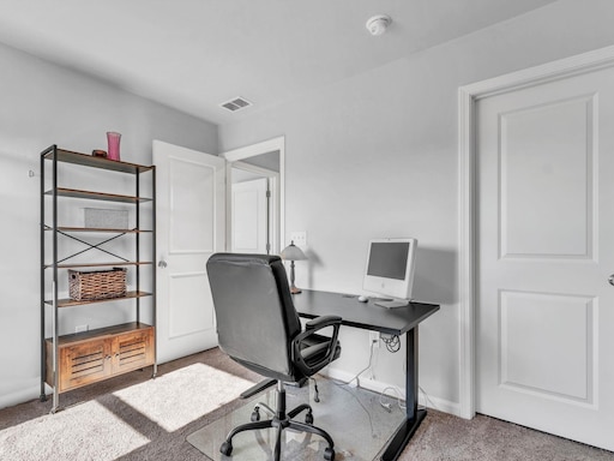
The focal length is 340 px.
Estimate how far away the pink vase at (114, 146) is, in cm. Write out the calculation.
Opposite edges: (113, 131), (113, 160)
True size ≈ 22.4 cm
Apparent size = 160 - 131 = 29 px
Distance = focal length × true size / apparent size = 340 × 22.4 / 29 = 262.6 cm
